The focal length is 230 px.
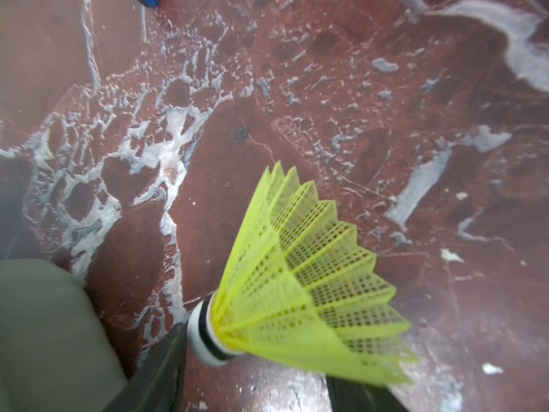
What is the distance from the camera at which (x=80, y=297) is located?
0.118 m

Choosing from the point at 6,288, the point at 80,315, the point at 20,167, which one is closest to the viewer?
the point at 6,288

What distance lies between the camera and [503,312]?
0.094 m

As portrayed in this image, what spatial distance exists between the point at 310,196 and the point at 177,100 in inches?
3.38

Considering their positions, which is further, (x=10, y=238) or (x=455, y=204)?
(x=10, y=238)

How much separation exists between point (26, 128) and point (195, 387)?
0.629ft

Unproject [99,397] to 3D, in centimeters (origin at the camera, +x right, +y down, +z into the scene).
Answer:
(-7.7, 7.9, 9.6)

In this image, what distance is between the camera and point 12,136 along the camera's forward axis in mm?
146

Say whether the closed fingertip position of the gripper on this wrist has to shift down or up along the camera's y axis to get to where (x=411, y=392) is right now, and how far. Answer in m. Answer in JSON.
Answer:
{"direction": "down", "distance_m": 0.020}

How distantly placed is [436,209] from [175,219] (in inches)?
4.69

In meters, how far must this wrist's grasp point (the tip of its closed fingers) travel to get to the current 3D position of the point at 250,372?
0.030

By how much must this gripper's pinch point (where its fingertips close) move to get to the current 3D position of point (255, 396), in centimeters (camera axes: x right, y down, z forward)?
(-0.1, 3.5, 1.5)

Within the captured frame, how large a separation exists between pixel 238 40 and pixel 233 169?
0.200 feet

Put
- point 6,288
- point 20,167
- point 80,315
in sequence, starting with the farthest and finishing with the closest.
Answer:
point 20,167 > point 80,315 > point 6,288

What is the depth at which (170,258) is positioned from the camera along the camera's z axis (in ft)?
0.395

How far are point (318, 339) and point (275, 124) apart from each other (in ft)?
0.278

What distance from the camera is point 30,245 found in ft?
0.461

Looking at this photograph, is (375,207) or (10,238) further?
(10,238)

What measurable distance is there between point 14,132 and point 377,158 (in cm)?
23.3

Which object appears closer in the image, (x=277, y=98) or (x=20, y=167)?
(x=277, y=98)

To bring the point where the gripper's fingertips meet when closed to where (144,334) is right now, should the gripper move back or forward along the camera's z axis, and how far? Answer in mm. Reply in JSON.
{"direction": "forward", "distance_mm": 27}

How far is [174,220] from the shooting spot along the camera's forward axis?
12.0 cm

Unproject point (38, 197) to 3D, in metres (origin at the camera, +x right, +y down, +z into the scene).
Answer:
(-0.158, -0.005, 0.140)

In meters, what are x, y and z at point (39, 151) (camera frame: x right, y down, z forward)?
(-0.158, -0.034, 0.140)

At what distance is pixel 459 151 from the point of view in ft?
0.318

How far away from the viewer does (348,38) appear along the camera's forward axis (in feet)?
0.344

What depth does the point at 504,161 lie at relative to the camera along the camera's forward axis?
94 millimetres
